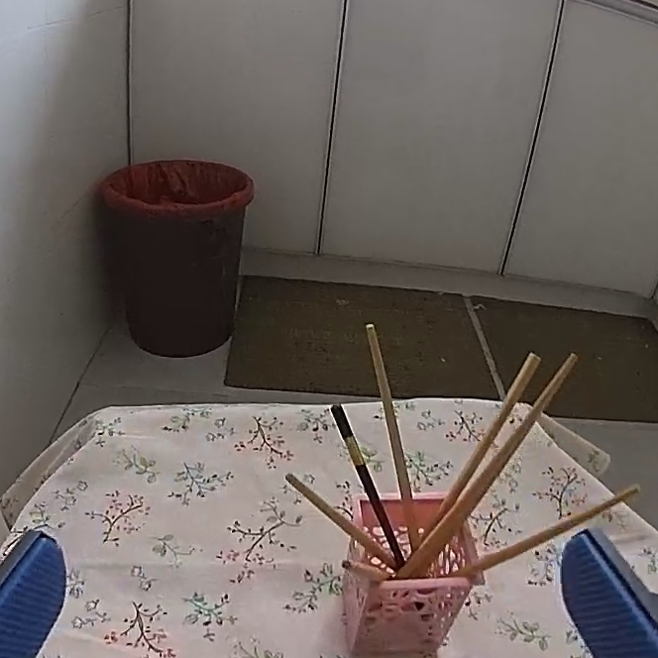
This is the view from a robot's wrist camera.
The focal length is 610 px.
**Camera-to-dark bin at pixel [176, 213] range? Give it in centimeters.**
90.0 cm

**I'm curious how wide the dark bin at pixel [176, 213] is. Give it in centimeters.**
21.6 cm

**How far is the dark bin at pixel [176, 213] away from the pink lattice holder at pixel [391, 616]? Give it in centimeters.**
70.9 cm

